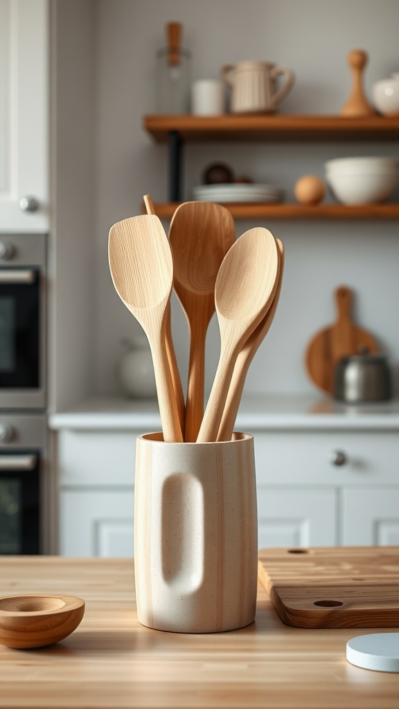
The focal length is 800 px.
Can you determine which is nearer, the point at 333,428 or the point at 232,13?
the point at 333,428

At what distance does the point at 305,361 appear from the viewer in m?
2.62

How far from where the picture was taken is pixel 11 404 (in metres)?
2.02

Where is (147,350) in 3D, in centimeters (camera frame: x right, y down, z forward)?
(-15, -1, 241)

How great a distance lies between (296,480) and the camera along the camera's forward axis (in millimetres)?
2004

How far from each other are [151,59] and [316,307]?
97cm

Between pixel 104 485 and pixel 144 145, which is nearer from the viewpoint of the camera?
pixel 104 485

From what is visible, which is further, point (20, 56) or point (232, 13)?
point (232, 13)

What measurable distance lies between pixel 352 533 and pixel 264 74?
134 centimetres

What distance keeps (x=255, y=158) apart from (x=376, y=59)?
1.64 ft

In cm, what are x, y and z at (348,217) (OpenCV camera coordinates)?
(44, -41, 238)

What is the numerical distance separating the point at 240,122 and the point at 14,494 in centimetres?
122

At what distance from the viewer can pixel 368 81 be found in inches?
103

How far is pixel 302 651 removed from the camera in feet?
2.09

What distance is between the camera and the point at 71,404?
2246 millimetres

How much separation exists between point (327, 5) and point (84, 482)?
171cm

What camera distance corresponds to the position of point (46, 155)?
6.62 feet

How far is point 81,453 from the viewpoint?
202 cm

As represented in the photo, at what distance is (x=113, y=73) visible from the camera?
2617mm

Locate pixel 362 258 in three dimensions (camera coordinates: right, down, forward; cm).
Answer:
(53, -31, 262)

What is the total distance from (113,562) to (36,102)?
141 cm
